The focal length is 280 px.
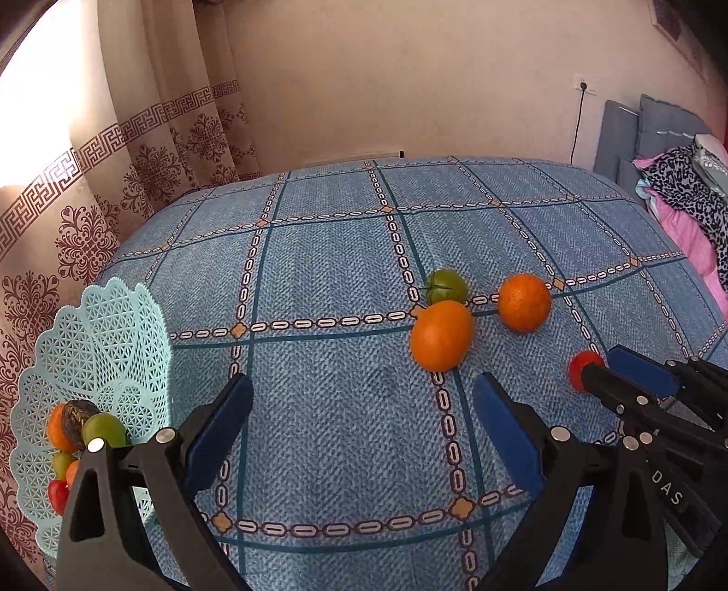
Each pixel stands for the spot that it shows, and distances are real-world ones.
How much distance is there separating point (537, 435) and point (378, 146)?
1.154 metres

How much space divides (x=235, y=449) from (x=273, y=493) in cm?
3.4

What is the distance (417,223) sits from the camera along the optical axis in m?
0.259

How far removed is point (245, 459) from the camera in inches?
5.03

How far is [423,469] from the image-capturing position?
12.5cm

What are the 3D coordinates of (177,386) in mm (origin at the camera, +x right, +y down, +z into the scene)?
(-128, 62, 157)

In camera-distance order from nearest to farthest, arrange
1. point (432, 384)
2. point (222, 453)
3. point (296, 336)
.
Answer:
point (222, 453) < point (432, 384) < point (296, 336)

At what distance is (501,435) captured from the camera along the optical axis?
8.1 centimetres

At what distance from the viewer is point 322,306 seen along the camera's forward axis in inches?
7.83

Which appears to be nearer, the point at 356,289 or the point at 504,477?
the point at 504,477

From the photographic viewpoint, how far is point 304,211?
0.934 feet

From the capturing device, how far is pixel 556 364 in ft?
0.507

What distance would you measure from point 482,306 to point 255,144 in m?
1.098

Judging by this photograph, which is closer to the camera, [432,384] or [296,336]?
[432,384]

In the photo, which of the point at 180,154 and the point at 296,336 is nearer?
the point at 296,336

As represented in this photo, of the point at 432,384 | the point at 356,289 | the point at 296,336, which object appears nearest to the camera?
the point at 432,384

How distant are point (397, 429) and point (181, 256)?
259mm

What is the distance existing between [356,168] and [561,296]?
0.305 m

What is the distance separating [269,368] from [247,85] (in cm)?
107.9

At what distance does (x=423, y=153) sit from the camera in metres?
1.056

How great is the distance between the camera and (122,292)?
0.503 feet

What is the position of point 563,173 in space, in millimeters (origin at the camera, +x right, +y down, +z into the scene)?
(318, -194, 340)

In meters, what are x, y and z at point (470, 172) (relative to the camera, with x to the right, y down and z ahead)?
(0.145, -0.169, 0.345)
